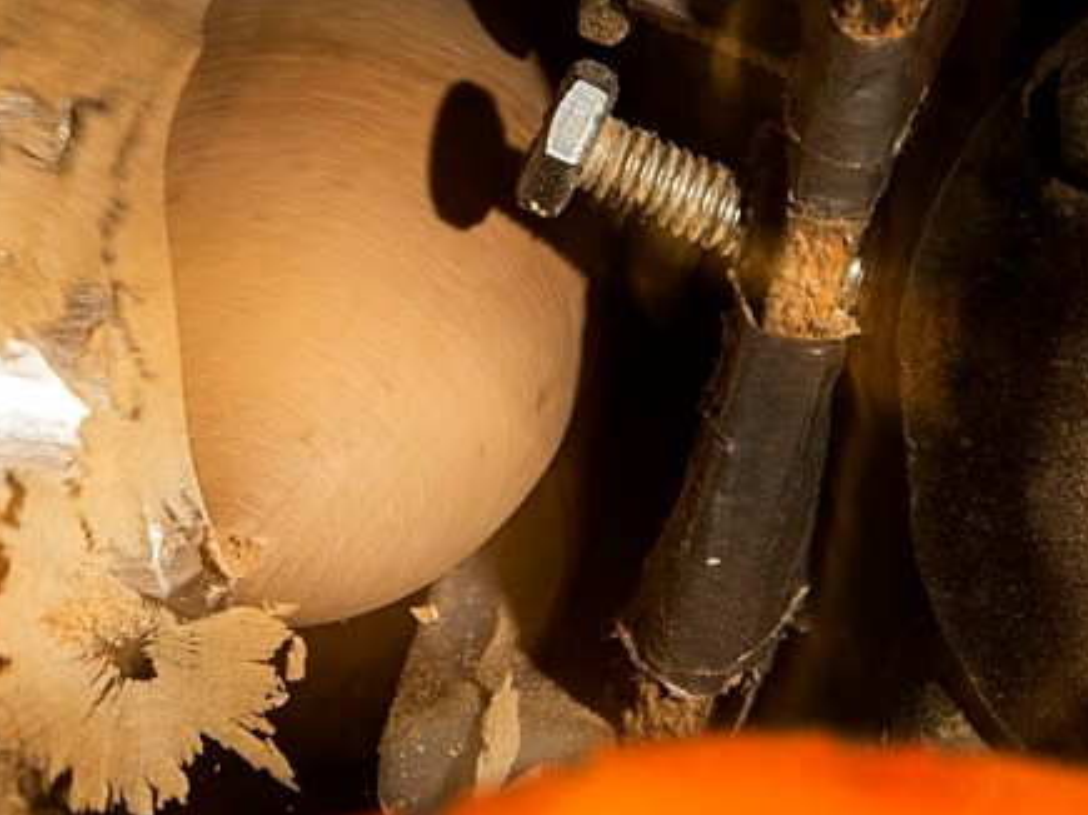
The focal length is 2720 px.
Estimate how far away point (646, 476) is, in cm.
35.3
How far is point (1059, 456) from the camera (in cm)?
27.6
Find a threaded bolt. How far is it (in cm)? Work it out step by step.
Location: (629, 171)
Edges: (549, 126), (744, 231)
Size in the image = √((744 − 549)² + (231 − 126)²) = 221 px
Actual size ≈ 2.3 cm
Distance from the camera = focal length × actual size ÷ size in the image = 2720 × 2.3 ÷ 221 = 28.3 cm
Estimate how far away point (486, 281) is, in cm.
30.7
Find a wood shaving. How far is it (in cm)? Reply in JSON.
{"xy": [116, 671], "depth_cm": 28.5}
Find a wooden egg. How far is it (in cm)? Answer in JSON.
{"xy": [361, 283], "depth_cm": 29.5}
